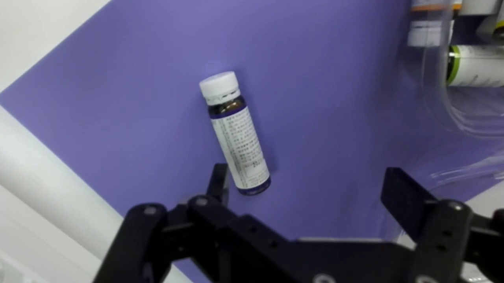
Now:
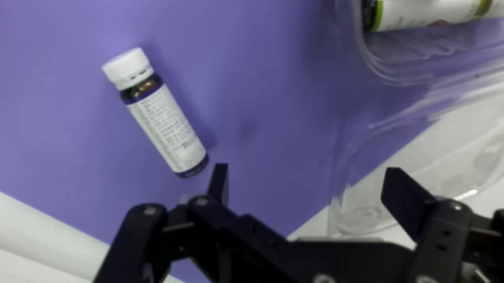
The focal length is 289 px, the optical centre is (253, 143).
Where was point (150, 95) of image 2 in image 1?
[235, 114]
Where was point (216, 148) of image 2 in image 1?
[279, 172]
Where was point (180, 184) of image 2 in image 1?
[237, 201]
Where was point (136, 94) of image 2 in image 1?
[222, 111]
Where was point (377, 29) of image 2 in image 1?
[450, 83]
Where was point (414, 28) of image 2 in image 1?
[488, 86]
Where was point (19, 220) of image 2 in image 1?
[93, 208]
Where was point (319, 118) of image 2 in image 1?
[380, 160]
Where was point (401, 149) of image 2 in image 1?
hidden
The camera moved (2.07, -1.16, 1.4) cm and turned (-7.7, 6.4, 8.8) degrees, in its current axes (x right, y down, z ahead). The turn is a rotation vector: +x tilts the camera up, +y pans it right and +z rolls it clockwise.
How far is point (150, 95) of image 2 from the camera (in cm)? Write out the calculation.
In image 1: (235, 114)
Lens distortion: small
Corrected for the turn = (235, 114) rotated by (7.7, -6.4, -8.8) degrees = (194, 79)
Shift in x = 194 - 150 = 44 px
Pixels from centre = 194 - 253 = -59 px
Depth = (focal length · move right - pixels from centre · move ahead) / shift = (289 · 2.07 - (-59) · 1.4) / 44 = (598.23 - (-82.6)) / 44 = 680.83 / 44 = 15.5 cm
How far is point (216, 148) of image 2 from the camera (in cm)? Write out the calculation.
In image 1: (279, 172)
Lens distortion: small
Corrected for the turn = (279, 172) rotated by (7.7, -6.4, -8.8) degrees = (248, 131)
Shift in x = 248 - 216 = 32 px
Pixels from centre = 248 - 253 = -5 px
Depth = (focal length · move right - pixels from centre · move ahead) / shift = (289 · 2.07 - (-5) · 1.4) / 32 = (598.23 - (-7)) / 32 = 605.23 / 32 = 18.9 cm
